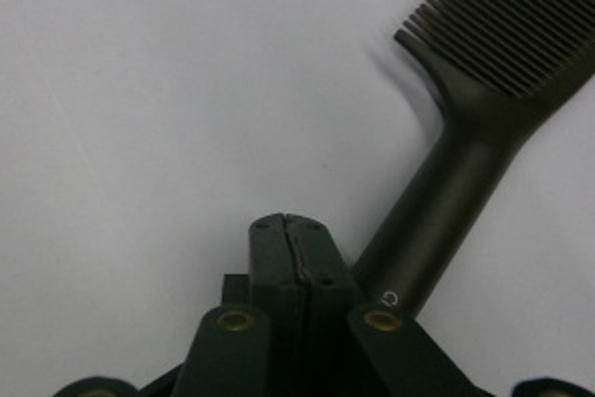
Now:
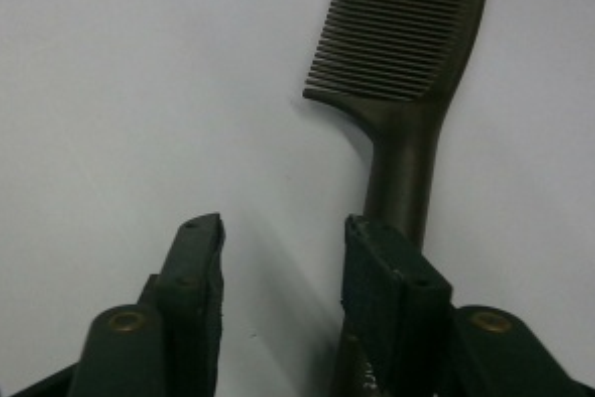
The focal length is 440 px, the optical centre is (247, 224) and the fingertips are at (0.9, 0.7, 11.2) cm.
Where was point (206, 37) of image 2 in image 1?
out of view
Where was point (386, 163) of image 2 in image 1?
[448, 155]
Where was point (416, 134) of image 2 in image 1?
[497, 132]
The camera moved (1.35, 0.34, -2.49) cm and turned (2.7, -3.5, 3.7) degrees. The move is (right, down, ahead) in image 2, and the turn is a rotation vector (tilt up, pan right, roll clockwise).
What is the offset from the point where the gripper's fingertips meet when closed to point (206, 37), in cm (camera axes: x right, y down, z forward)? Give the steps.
Same point in image 1: out of view, so can't triangulate
Depth by eye ~ 15.5 cm
Right of the camera = (x - centre x) * depth / focal length = (206 - 247) * 15.5 / 440 = -1.4 cm
Down from the camera = (y - centre y) * depth / focal length = (37 - 224) * 15.5 / 440 = -6.6 cm
From the fingertips = (right, down, depth) - fingertips = (-1.4, -6.6, 15.5) - (0.9, 0.7, 11.2) = (-2.3, -7.3, 4.3) cm
Between the fingers? no
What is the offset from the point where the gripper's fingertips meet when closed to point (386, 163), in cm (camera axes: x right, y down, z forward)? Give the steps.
Same point in image 1: (448, 155)
Lens distortion: small
With the camera's turn undone = (448, 155) rotated by (-2.7, 3.5, -3.7) degrees = (475, 160)
Disparity in x = 475 - 386 = 89 px
Pixels from centre = 475 - 247 = 228 px
Depth = (focal length * move right - pixels from centre * move ahead) / disparity = (440 * 1.35 - 228 * (-2.49)) / 89 = (594 - (-567.72)) / 89 = 1161.72 / 89 = 13.1 cm
Right of the camera = (x - centre x) * depth / focal length = (386 - 247) * 13.1 / 440 = 4.1 cm
Down from the camera = (y - centre y) * depth / focal length = (163 - 224) * 13.1 / 440 = -1.8 cm
From the fingertips = (right, down, depth) - fingertips = (4.1, -1.8, 13.1) - (0.9, 0.7, 11.2) = (3.2, -2.5, 1.9) cm
Between the fingers? no
